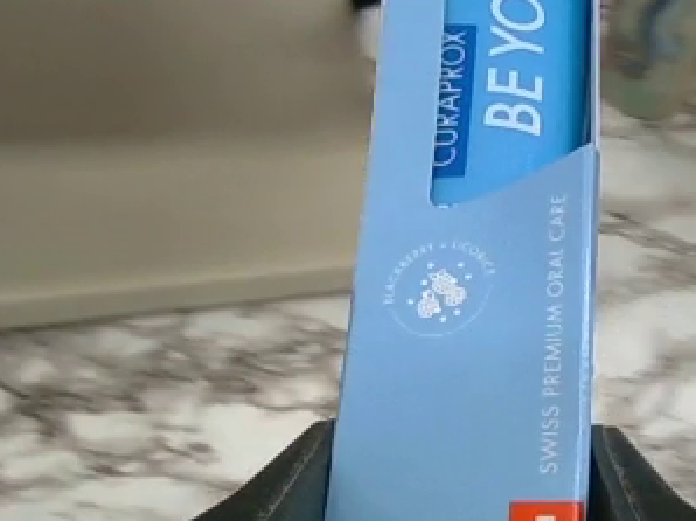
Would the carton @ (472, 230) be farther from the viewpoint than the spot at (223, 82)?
No.
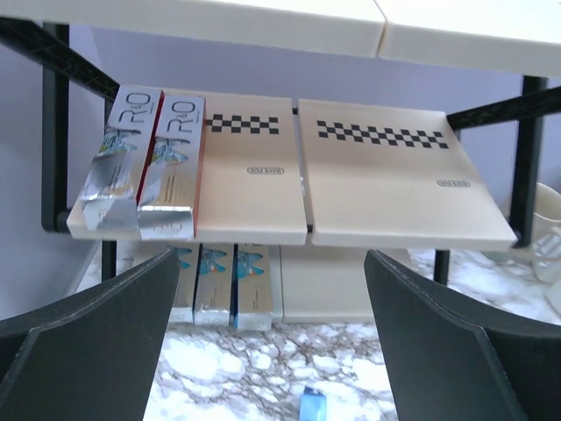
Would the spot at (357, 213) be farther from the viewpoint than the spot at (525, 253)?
No.
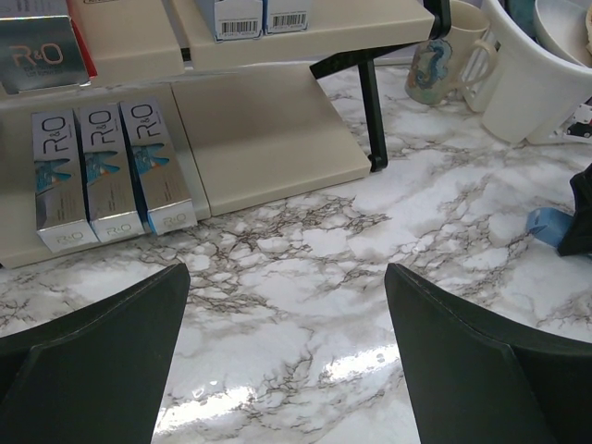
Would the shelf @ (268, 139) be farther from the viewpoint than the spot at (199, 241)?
Yes.
